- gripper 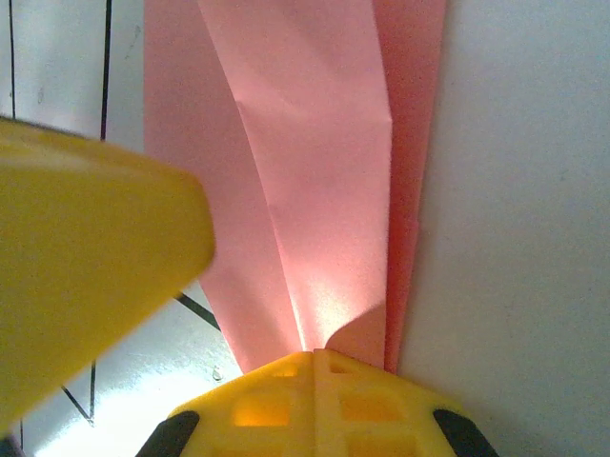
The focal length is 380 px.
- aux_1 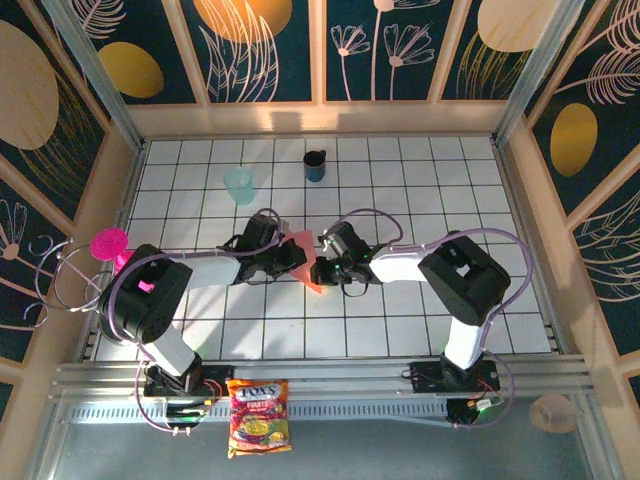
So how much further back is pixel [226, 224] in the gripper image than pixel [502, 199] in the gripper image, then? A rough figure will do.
44mm
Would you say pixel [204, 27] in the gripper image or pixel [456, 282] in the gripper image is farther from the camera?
pixel [204, 27] in the gripper image
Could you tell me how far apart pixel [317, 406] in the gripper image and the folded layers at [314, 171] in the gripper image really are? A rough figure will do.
49mm
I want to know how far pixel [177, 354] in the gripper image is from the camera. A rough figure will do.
133mm
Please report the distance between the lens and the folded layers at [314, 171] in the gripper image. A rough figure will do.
86mm
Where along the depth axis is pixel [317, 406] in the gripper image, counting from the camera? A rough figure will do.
64mm
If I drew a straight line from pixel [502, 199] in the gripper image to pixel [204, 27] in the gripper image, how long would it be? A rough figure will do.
91mm
